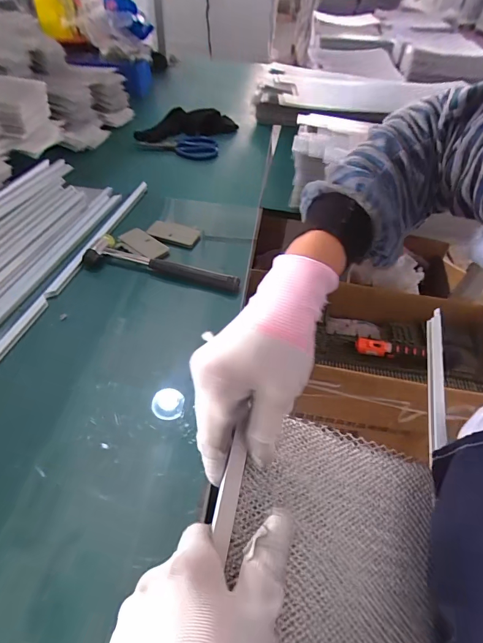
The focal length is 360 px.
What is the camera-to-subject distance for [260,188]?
912 millimetres

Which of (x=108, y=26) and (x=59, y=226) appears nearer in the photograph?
(x=59, y=226)

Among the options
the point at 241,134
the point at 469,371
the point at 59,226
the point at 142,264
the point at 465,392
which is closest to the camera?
the point at 142,264

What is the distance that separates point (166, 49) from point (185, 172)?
100.1 cm

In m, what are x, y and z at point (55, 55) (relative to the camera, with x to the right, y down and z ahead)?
(-0.471, -0.674, 0.899)

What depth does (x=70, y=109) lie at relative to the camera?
0.790 m

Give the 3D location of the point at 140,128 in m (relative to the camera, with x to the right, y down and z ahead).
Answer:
(-0.260, -0.499, 0.916)

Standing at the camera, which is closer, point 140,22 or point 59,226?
point 59,226

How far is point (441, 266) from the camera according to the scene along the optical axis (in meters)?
1.135

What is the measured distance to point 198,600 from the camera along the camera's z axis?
16.6 cm

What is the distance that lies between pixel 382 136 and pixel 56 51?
1032 millimetres

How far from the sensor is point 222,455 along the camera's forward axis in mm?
222

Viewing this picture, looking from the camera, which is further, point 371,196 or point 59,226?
point 59,226

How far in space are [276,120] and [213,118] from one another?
7.31 inches

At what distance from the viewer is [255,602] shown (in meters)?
0.176

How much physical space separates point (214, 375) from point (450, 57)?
91.65 inches

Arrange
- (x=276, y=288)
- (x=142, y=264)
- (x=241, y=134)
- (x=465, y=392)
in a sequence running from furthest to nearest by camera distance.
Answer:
(x=241, y=134), (x=465, y=392), (x=142, y=264), (x=276, y=288)

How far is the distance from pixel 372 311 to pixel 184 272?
0.580 meters

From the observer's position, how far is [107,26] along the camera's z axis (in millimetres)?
1085

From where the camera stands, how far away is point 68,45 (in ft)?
3.720

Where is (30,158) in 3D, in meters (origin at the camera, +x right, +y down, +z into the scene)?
(-0.396, -0.306, 0.666)

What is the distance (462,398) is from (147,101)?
135.5 centimetres

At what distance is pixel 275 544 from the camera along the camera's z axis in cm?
19.7
